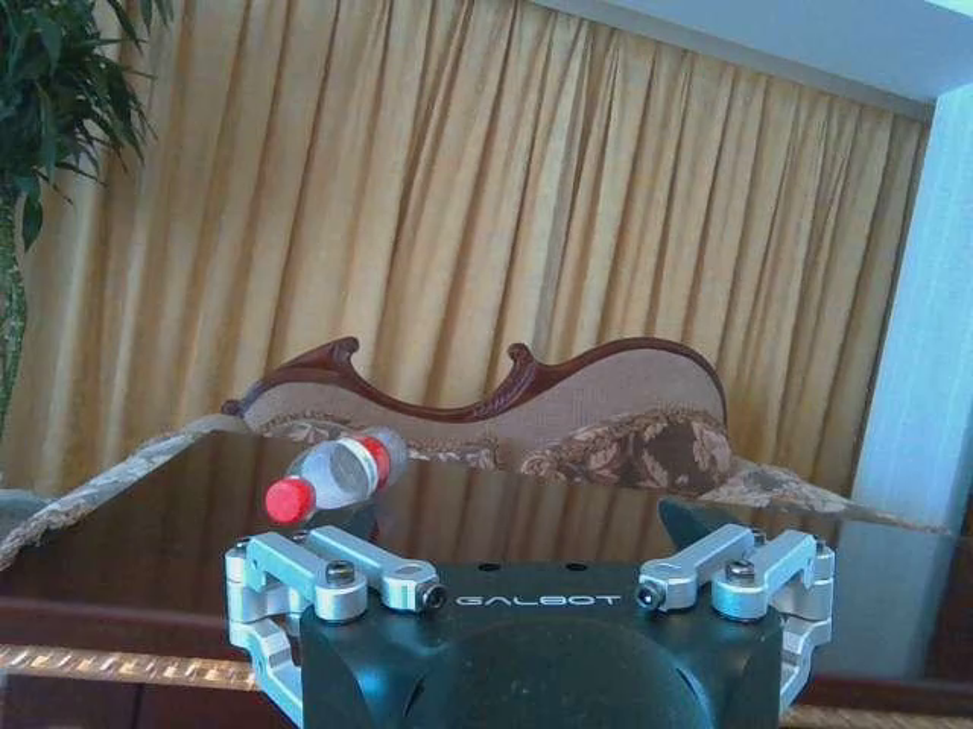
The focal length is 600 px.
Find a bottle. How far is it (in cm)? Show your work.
Location: (336, 474)
Endpoints: (324, 443), (346, 504)
Size in the image = sqrt((346 - 324)^2 + (504 - 443)^2) = 65 px
Physical size ≈ 5.6 cm
Distance = focal length * physical size / size in the image = 600 * 5.6 / 65 = 51.7 cm
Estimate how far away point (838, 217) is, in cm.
283.4
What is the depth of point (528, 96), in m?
2.466
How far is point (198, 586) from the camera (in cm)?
36.5
